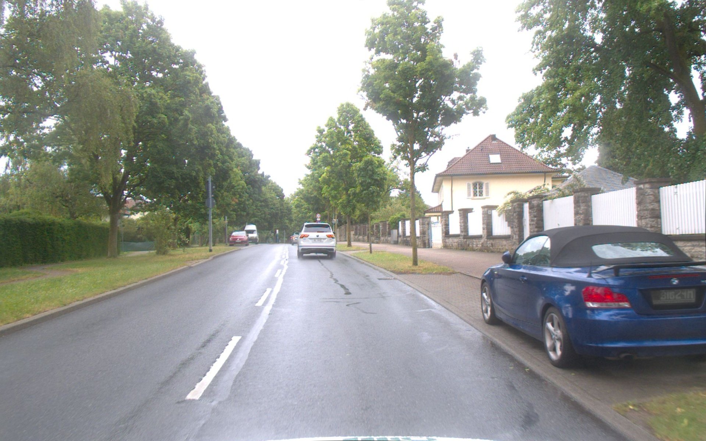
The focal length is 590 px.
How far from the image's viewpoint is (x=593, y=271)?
5.90m

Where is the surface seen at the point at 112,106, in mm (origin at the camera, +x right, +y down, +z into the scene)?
(-7344, -3154, 17716)

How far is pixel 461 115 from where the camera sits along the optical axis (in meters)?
19.8

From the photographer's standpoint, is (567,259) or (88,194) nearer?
(567,259)

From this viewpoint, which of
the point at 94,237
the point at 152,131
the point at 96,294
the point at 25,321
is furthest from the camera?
the point at 94,237

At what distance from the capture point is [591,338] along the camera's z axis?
572 centimetres

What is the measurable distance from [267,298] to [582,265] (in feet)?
24.6

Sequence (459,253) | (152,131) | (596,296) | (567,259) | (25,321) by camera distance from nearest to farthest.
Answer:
(596,296) < (567,259) < (25,321) < (459,253) < (152,131)

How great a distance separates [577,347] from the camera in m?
5.95

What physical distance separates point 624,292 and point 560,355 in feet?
3.80

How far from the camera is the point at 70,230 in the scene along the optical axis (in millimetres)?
33285

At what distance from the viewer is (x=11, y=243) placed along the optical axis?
2631 centimetres

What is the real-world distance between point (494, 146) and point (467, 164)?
4142mm

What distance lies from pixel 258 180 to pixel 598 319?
74692 mm

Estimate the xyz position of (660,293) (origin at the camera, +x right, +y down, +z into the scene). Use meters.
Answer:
(2.81, 0.68, 5.54)

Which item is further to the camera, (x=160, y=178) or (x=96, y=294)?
(x=160, y=178)

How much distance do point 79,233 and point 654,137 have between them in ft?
100

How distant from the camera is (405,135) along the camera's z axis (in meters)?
20.5

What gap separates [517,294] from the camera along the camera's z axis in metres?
7.75

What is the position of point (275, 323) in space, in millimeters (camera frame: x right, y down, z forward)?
(-1329, 1614, 9456)

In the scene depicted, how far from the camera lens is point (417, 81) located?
20.0 meters

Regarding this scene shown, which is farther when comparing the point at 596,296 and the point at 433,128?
the point at 433,128

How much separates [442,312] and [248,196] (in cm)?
6271
